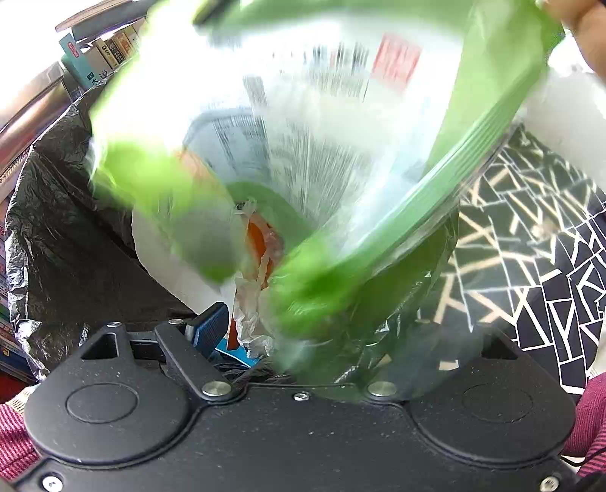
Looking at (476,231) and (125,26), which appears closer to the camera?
(125,26)

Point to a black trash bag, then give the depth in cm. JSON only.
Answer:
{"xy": [68, 226], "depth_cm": 17.7}

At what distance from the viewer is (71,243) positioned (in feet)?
0.586

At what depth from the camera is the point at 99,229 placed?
0.694 ft

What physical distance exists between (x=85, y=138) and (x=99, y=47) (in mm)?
129

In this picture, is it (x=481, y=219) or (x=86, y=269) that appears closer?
(x=86, y=269)

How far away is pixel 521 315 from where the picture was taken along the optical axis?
0.282 m

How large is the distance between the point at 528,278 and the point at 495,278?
6.5cm

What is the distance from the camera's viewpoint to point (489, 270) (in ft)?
1.066

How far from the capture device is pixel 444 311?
0.302 meters

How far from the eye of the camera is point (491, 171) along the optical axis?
1.421ft

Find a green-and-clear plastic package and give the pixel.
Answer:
(341, 144)

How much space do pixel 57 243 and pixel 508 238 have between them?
542mm

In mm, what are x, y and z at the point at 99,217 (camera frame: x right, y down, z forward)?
(-182, -21, 211)

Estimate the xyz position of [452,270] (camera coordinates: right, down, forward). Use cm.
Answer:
(19.9, 3.9, 33.2)

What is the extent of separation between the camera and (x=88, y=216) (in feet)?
0.656

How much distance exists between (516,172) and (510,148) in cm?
8.6

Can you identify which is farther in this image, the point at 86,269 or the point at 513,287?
the point at 513,287

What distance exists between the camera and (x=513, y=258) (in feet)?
1.083
